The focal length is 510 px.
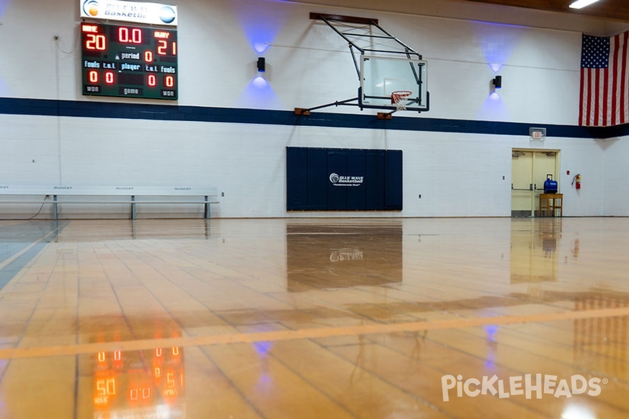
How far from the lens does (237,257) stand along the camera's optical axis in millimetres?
3467

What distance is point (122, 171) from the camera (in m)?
11.8

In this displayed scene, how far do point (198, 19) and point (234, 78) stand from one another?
63.0 inches

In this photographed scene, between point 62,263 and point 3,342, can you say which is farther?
point 62,263

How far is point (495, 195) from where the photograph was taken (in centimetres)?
1448

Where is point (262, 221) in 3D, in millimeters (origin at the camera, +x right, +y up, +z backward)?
(-1114, -255, -10938)

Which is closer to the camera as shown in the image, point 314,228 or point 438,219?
point 314,228

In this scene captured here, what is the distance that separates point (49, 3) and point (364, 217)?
8.91 meters

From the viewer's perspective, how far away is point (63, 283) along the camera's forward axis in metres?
2.35

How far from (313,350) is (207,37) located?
1214cm

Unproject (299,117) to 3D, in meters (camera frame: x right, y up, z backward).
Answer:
(-0.40, 2.37, -12.98)

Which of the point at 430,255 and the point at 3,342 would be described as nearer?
the point at 3,342

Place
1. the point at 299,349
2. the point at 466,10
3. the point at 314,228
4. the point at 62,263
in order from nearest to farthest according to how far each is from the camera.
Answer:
the point at 299,349, the point at 62,263, the point at 314,228, the point at 466,10

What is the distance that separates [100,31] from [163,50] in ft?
4.54

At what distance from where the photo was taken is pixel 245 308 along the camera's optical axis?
177 centimetres

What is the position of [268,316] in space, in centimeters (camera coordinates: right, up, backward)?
(-15, -35, -165)

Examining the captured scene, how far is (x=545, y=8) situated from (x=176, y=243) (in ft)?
37.0

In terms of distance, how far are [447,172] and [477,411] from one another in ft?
44.7

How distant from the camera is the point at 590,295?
1989 millimetres

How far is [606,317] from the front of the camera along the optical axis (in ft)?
5.26

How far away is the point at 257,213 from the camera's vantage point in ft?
41.8

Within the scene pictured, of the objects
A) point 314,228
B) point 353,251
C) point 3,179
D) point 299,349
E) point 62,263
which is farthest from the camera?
point 3,179

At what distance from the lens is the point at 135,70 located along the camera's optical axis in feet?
37.8
